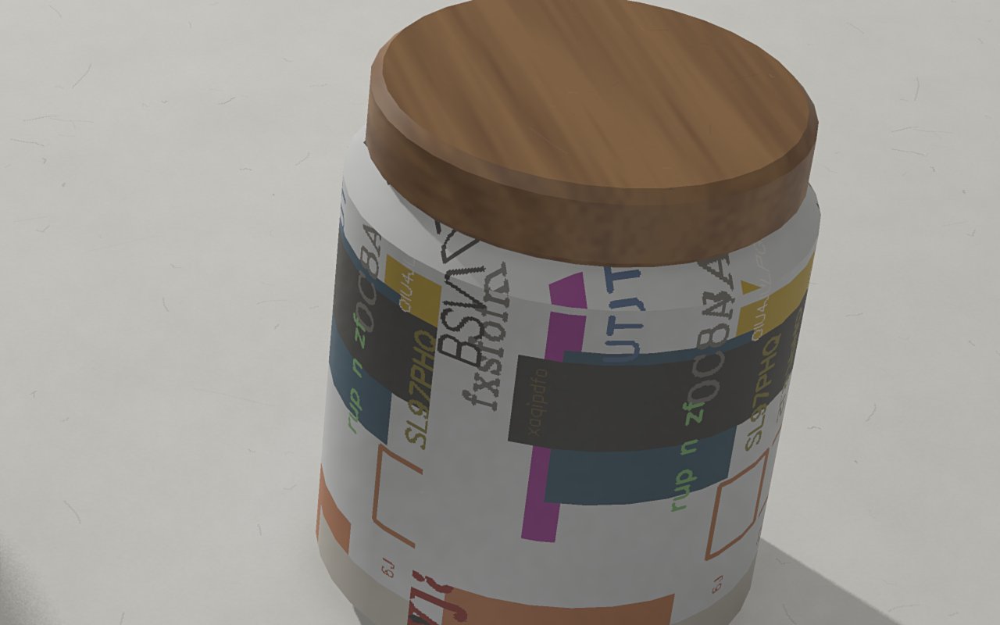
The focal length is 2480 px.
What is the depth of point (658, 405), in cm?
41.9
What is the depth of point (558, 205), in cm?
40.1
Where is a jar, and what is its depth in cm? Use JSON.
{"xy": [563, 317], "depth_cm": 40.7}
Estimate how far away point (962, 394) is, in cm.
55.5
